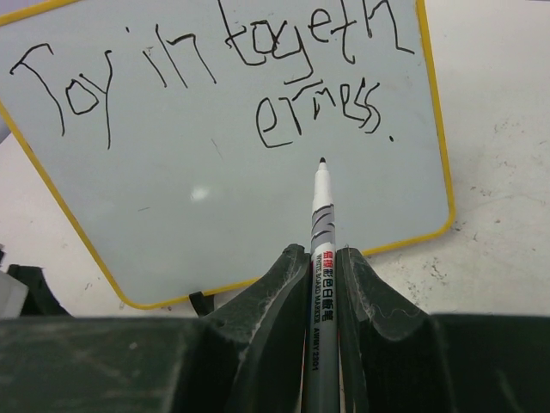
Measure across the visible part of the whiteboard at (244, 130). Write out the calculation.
Physical span ≈ 35.0 cm
Opposite edges: (35, 165), (438, 99)
Span in the image = √((438 - 35)² + (165 - 99)²) = 408 px
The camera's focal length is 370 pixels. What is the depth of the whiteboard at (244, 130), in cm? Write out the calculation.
Distance from the camera = focal length × physical span / span in the image = 370 × 35.0 / 408 = 31.7 cm
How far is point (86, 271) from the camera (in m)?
0.462
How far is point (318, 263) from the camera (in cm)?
13.1
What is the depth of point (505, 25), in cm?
51.7
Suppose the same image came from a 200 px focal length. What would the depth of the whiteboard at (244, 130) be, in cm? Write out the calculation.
Distance from the camera = focal length × physical span / span in the image = 200 × 35.0 / 408 = 17.2 cm
